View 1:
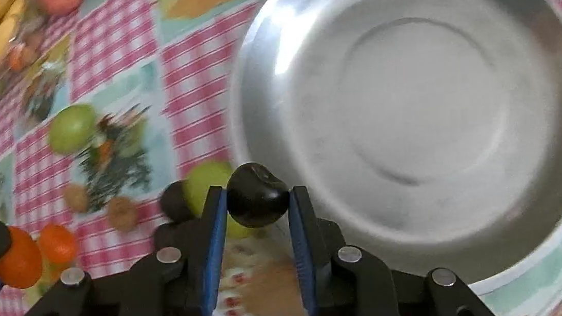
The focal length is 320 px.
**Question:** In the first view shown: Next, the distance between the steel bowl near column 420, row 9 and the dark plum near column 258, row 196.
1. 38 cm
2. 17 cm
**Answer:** 2. 17 cm

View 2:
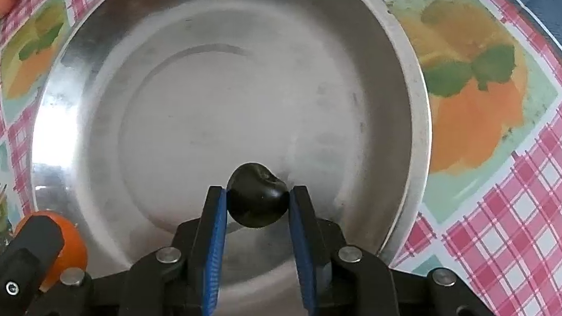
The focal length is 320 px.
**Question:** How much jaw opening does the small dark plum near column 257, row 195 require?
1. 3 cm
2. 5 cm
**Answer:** 1. 3 cm

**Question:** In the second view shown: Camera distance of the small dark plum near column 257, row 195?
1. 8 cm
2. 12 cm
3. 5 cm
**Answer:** 2. 12 cm

